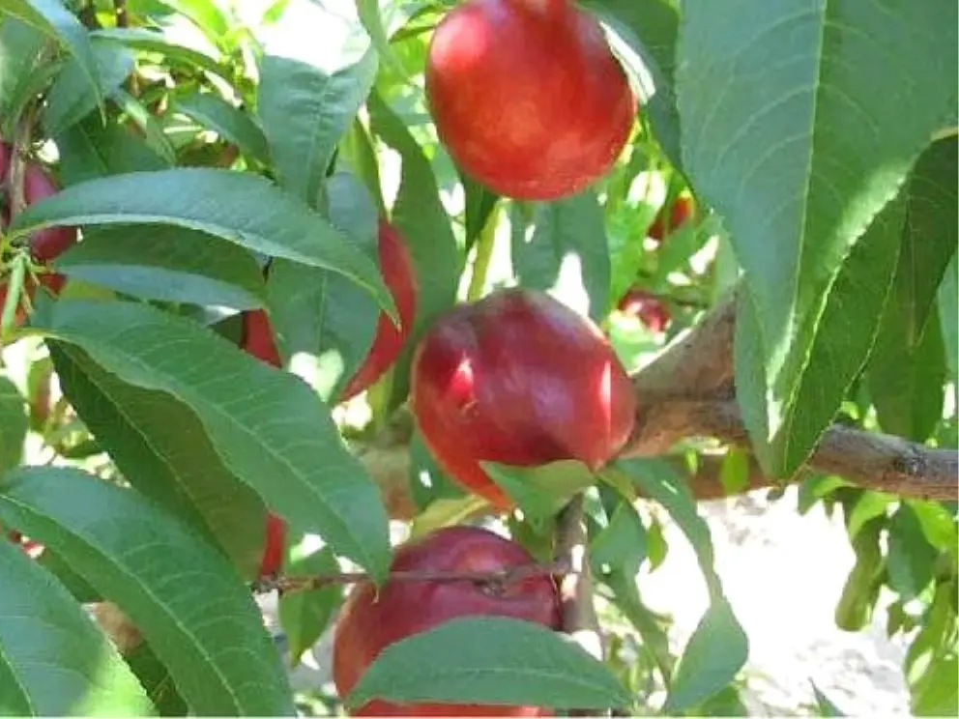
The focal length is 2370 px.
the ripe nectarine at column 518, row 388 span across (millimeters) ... 71
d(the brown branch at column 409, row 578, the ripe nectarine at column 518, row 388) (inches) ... 3
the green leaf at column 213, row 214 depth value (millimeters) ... 610
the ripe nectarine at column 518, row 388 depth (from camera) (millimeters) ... 765
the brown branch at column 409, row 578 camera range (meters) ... 0.73
